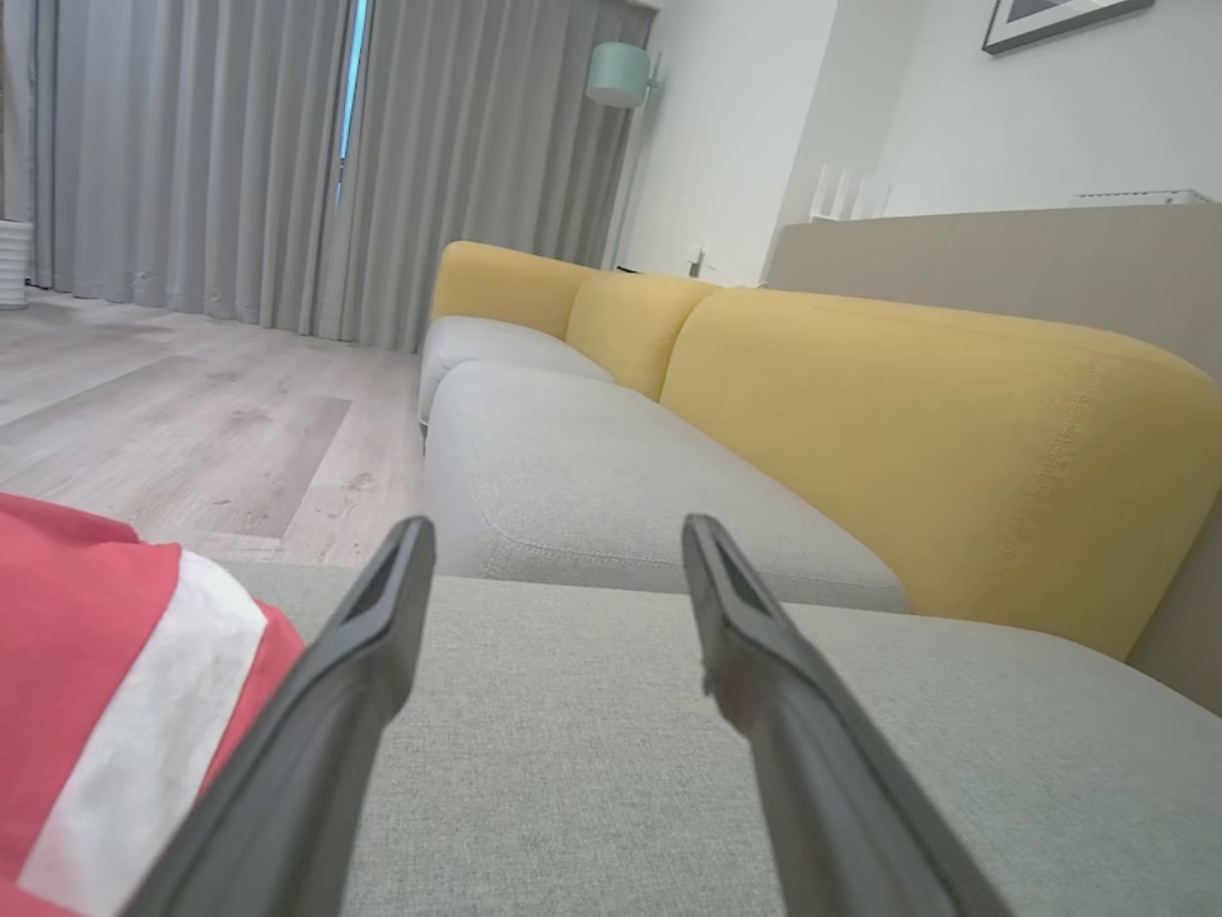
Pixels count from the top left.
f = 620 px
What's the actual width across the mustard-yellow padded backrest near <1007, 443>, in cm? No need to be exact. Probably around 40cm.
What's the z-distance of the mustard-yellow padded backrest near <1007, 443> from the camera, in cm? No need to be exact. That's 72cm.
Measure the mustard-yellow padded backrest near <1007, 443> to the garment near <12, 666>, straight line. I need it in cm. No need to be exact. It comes to 89cm.
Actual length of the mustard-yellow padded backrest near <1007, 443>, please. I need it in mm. My estimate is 1105mm.
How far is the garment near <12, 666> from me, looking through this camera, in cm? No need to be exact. Close to 16cm.
